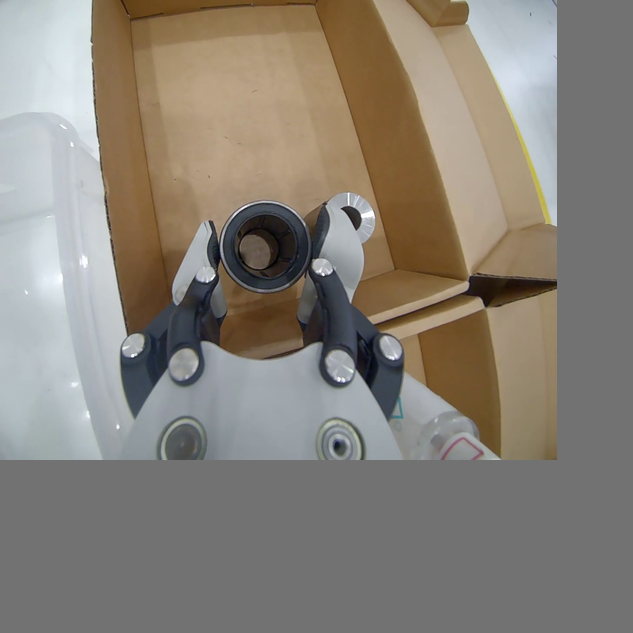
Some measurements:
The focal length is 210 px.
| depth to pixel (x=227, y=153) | 18.9 cm |
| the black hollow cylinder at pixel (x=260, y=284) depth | 10.5 cm |
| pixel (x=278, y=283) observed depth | 10.6 cm |
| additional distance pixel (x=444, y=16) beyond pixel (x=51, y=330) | 9.6 cm |
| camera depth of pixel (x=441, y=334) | 16.3 cm |
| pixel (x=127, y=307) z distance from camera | 10.6 cm |
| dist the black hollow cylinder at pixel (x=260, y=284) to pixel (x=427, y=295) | 10.8 cm |
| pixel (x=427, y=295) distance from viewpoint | 12.7 cm |
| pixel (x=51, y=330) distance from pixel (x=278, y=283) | 20.0 cm |
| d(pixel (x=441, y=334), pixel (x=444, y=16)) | 40.5 cm |
